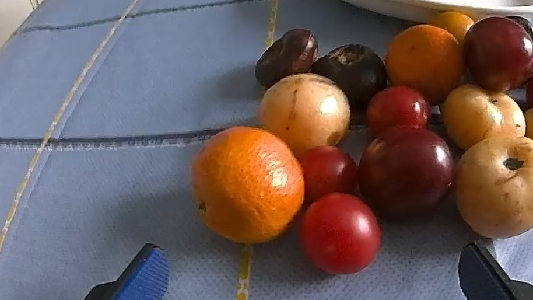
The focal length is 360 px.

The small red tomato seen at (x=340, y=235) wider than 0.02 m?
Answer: Yes.
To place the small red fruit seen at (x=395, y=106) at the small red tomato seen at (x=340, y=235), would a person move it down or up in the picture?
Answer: Down.
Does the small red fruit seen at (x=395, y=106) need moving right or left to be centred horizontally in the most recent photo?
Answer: Left.
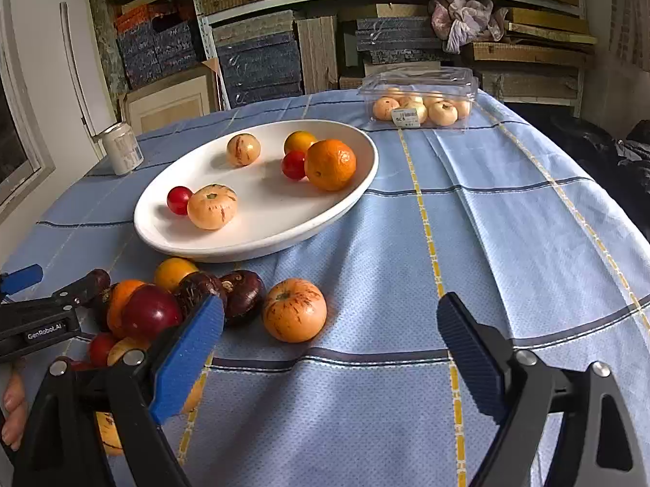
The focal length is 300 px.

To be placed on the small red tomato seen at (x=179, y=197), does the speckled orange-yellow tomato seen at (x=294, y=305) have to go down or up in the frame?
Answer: Up.
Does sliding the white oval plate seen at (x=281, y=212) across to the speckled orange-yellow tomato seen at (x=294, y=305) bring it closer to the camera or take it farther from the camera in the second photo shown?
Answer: Closer.
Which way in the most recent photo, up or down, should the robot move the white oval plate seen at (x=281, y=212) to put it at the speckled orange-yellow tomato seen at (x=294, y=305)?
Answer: Down.
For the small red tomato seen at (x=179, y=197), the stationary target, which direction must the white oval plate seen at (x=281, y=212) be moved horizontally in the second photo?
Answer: Left.
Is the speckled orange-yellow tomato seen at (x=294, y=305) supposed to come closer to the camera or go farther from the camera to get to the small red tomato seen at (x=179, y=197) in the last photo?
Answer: Farther.
